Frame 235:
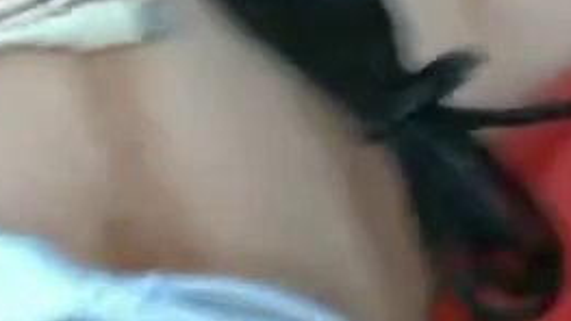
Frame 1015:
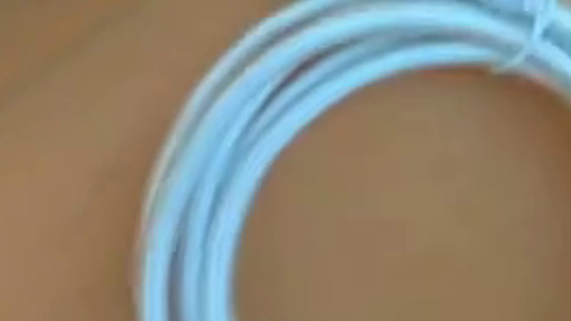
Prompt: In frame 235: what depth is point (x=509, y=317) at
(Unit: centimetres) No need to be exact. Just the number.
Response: 16

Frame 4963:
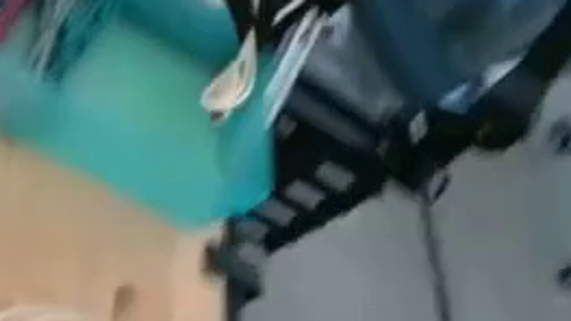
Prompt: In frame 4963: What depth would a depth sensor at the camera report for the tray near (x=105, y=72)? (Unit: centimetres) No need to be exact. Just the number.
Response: 54

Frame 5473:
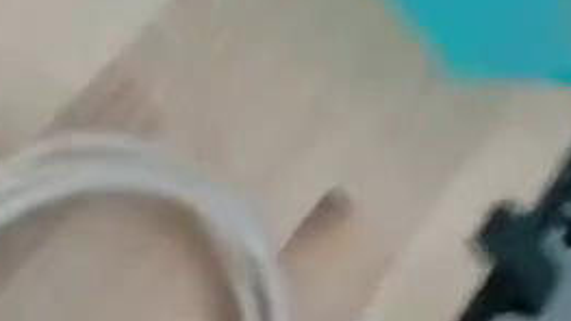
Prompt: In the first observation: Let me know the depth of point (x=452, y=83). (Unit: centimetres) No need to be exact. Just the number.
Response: 15

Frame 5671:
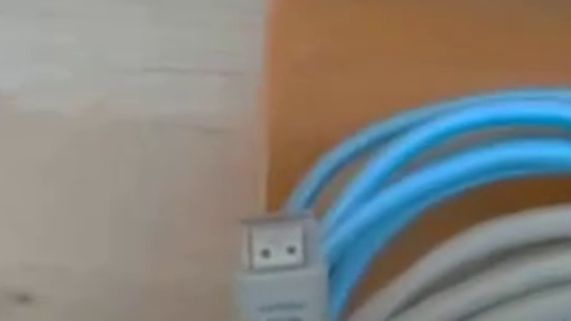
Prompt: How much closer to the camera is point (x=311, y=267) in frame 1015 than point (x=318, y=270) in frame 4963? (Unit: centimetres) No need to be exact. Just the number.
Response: 187

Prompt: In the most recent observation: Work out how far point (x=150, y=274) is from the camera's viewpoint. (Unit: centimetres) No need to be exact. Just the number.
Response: 22

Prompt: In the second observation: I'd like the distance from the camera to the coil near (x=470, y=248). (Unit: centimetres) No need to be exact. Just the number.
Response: 17

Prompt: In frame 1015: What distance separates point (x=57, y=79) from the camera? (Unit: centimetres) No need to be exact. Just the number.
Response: 15

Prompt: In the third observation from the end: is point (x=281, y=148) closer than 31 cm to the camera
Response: No.

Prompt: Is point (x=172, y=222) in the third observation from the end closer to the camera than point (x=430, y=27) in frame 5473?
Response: No.

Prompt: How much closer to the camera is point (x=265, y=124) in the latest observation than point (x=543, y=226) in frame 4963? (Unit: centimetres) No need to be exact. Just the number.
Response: 329

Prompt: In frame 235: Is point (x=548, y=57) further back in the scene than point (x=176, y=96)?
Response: Yes.

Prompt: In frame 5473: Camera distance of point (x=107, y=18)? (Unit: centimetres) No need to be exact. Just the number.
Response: 23

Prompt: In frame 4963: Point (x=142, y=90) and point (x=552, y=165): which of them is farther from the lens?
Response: point (x=552, y=165)

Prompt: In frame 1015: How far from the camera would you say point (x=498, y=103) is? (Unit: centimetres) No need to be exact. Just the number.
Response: 17

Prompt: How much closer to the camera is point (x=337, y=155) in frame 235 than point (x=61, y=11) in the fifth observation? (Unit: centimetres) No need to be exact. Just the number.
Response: 4

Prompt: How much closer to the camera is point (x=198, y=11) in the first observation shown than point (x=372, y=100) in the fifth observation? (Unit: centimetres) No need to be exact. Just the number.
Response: 5

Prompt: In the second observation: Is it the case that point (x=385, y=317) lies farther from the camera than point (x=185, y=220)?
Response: Yes.

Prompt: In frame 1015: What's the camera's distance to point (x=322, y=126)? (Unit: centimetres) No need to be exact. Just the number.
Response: 16

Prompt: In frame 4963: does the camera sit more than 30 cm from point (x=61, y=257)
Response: Yes.

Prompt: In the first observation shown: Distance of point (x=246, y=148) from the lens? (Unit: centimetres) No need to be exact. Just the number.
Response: 17

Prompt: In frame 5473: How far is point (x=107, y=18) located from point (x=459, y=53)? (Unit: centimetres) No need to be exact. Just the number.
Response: 16

